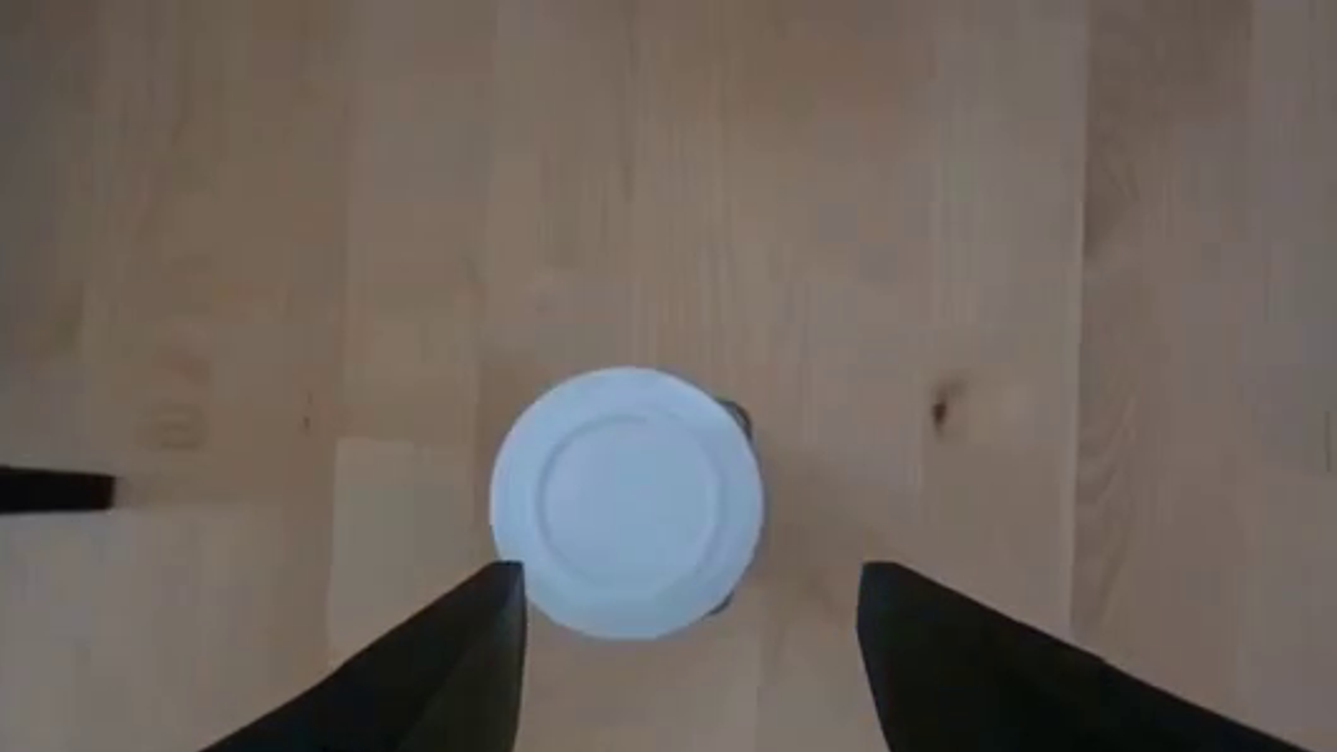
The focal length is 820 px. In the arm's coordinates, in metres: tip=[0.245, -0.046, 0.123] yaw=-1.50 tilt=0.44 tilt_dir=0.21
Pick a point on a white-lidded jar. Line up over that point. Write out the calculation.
White-lidded jar: at (629, 500)
Going straight down, the gripper lands at: (693, 594)
Gap right in the image ≈ -0.010 m
Gap up in the image ≈ 0.015 m
Image right, in the arm's axes = (cos(yaw), sin(yaw)) = (cos(-1.50), sin(-1.50)) = (0.071, -0.997)
Image up, in the arm's axes = (-sin(yaw), cos(yaw)) = (0.997, 0.071)
Move = gap right · image right + gap up · image up = -0.010 · (0.071, -0.997) + 0.015 · (0.997, 0.071) = (0.014, 0.011) m
New position = tip + move = (0.245, -0.046) + (0.014, 0.011) = (0.259, -0.035) m
Length of the move = √(0.014² + 0.011²) = 0.018 m
Lined up already (within 0.02 m)? 0.018 < 0.02, so yes
